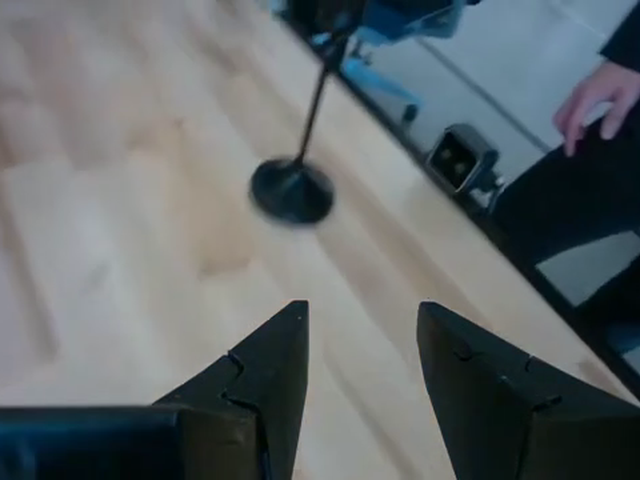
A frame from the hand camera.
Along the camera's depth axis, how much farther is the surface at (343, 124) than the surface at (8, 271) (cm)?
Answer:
16.0 cm.
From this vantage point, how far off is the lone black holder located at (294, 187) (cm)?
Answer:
32.7 cm.
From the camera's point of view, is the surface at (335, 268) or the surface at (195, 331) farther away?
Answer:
The surface at (335, 268).
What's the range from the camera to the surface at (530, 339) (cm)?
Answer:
31.2 cm.
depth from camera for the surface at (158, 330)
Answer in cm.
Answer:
25.6 cm.
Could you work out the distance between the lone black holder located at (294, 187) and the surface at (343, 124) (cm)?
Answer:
12.2 cm.
